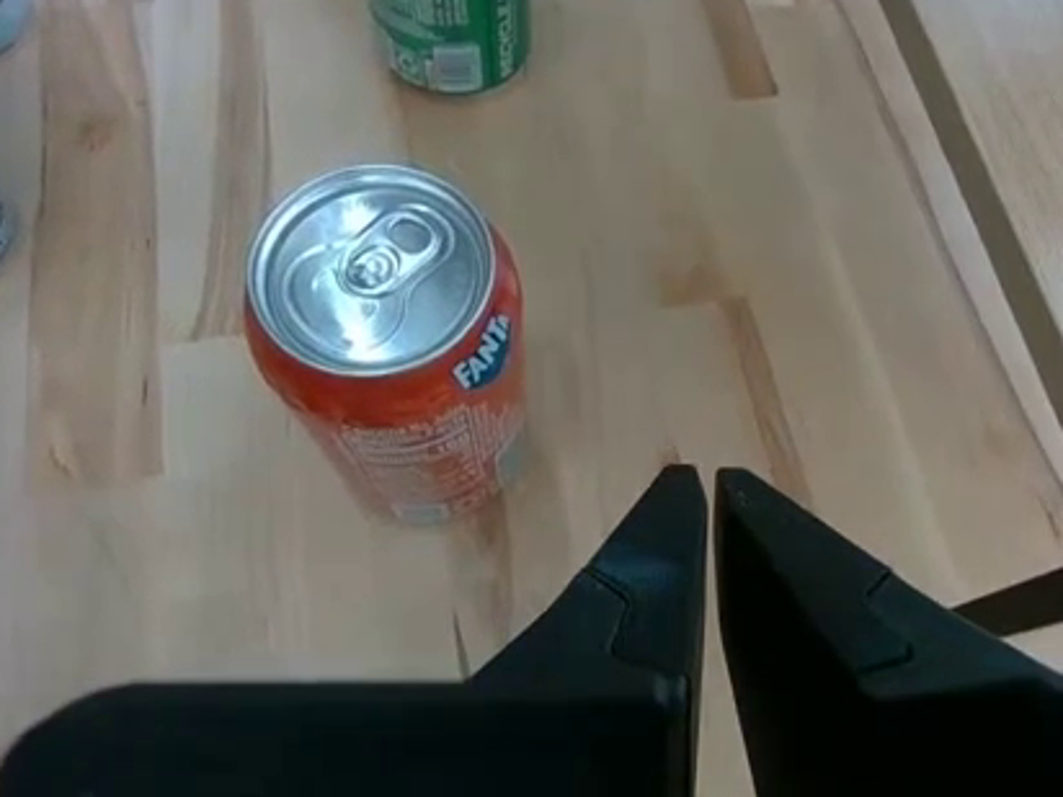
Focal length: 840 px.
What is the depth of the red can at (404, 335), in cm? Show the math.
Physical size: about 6.0 cm
Edge pixels: (302, 417), (510, 252)
Size in the image = sqrt((510 - 302)^2 + (417 - 252)^2) = 265 px
Distance from the camera = focal length * physical size / size in the image = 840 * 6.0 / 265 = 19.0 cm
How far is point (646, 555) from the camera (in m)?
0.08
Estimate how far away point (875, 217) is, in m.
0.36
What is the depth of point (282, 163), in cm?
33.6
